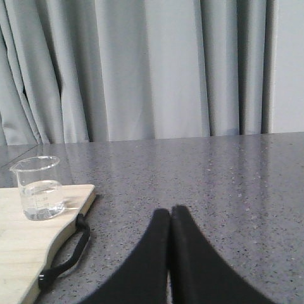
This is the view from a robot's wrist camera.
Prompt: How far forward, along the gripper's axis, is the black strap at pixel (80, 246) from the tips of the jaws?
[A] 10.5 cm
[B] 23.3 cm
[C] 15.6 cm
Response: [C] 15.6 cm

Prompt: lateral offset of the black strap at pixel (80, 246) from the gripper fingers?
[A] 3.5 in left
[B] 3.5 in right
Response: [A] 3.5 in left

